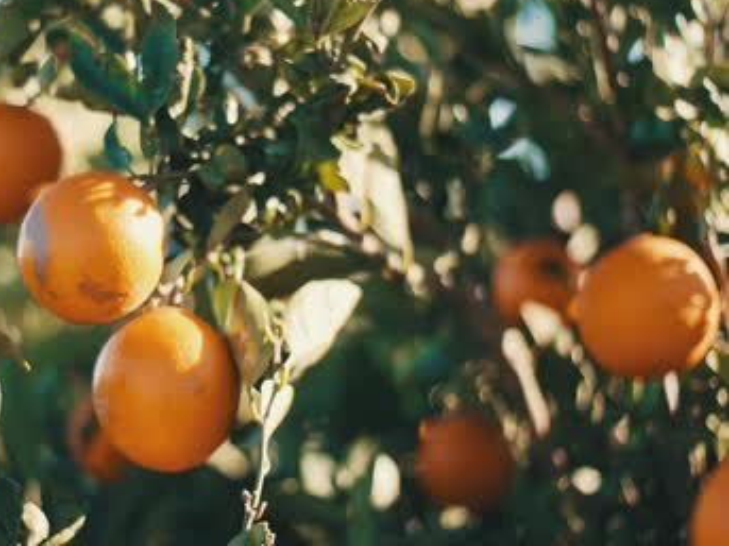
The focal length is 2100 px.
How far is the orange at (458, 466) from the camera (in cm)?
135.8
